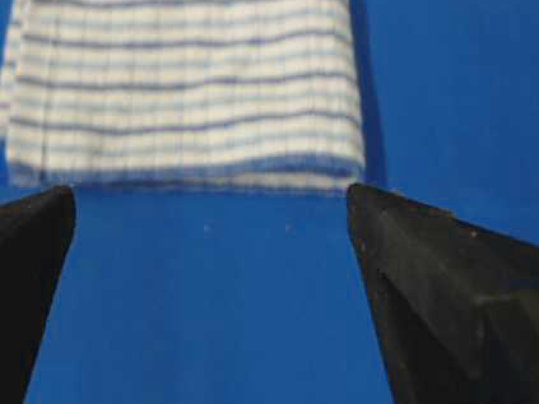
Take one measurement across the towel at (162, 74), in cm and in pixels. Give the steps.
Actual size ~ 19.0 cm
Edges: (0, 72), (372, 77)
Size in the image = sqrt((372 - 0)**2 + (77 - 72)**2) = 372 px
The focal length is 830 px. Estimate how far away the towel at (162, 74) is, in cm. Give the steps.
Distance from the camera = focal length * actual size / size in the image = 830 * 19.0 / 372 = 42.4 cm
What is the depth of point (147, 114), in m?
0.40
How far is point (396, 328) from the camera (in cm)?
13.4
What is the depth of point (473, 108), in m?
0.42
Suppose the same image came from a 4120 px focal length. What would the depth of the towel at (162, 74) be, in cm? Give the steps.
Distance from the camera = focal length * actual size / size in the image = 4120 * 19.0 / 372 = 210.4 cm
